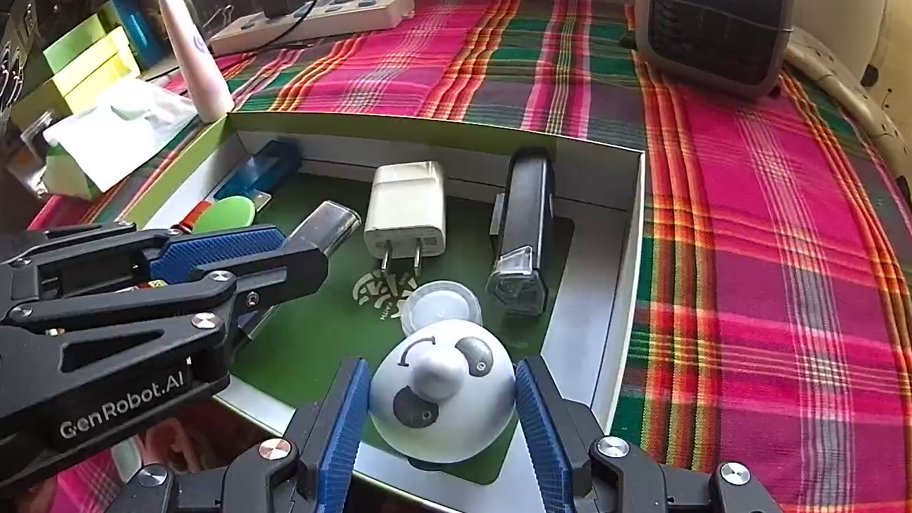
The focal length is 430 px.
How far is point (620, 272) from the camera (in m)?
0.161
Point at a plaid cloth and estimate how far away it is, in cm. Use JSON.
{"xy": [791, 346], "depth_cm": 12.8}
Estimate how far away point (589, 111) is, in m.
0.242
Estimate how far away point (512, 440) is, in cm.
12.9
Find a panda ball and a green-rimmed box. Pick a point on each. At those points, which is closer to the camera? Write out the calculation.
Panda ball: at (442, 393), depth ≈ 11.2 cm
Green-rimmed box: at (351, 315), depth ≈ 16.9 cm
Comparison: 11.2 < 16.9
Closer to the camera: panda ball
